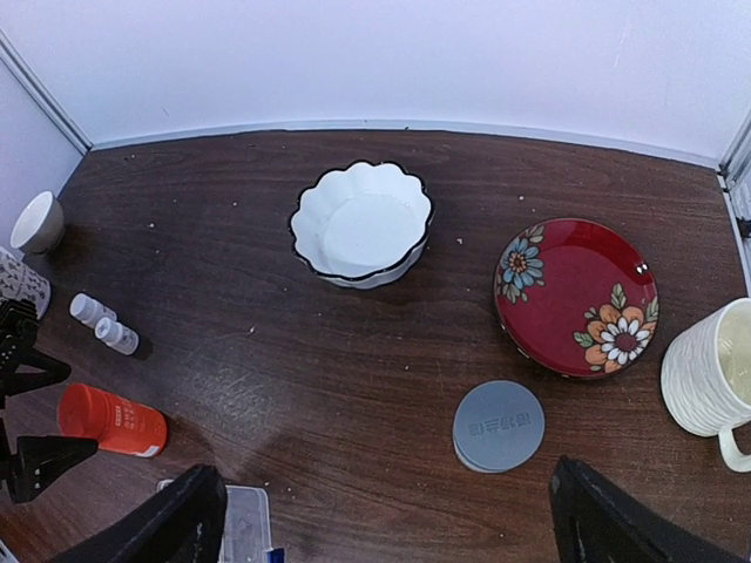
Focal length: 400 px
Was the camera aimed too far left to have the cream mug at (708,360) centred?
yes

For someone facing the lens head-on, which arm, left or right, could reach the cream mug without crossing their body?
left

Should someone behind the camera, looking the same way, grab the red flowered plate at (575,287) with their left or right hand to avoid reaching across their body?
right

